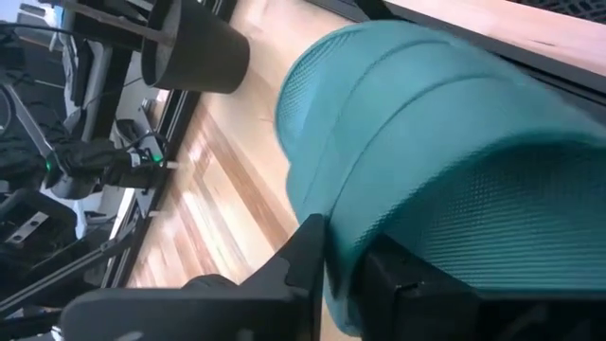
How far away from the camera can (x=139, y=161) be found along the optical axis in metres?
0.514

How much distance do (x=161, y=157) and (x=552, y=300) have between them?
1.780 feet

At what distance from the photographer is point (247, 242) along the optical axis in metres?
0.351

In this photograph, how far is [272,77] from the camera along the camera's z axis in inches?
13.72

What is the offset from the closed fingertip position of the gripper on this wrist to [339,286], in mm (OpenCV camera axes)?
(0, 15, -18)

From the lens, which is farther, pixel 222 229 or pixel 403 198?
pixel 222 229

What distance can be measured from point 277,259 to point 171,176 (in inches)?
19.65

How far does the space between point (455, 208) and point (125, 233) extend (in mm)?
614

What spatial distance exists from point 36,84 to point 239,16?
381 millimetres

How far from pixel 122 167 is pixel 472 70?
53.4cm

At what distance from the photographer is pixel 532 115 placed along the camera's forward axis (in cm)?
7.4

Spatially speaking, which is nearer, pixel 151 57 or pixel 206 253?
pixel 151 57

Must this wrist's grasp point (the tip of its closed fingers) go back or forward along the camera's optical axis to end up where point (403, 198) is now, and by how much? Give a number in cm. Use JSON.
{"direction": "back", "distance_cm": 3.2}

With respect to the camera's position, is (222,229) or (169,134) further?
(169,134)

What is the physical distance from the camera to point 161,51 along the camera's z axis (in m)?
0.366

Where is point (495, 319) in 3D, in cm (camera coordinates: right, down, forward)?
(2.3, 1.8, 3.7)

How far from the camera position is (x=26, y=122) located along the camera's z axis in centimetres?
45.9

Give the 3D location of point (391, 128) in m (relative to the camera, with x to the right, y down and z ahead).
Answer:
(0.025, -0.013, 0.089)

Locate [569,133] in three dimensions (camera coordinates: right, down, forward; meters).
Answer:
(0.062, -0.009, 0.071)

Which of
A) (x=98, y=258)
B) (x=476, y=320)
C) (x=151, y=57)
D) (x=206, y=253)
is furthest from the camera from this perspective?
(x=98, y=258)

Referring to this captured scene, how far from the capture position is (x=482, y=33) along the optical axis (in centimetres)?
19.1

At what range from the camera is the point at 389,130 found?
0.292ft

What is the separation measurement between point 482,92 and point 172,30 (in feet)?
1.197

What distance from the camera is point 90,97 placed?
79.6cm

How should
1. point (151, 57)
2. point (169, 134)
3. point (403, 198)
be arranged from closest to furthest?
1. point (403, 198)
2. point (151, 57)
3. point (169, 134)

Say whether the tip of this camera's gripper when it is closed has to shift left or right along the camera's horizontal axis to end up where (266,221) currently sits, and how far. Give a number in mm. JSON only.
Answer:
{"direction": "left", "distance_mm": 50}

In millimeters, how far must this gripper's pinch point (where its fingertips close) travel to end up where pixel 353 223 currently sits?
21
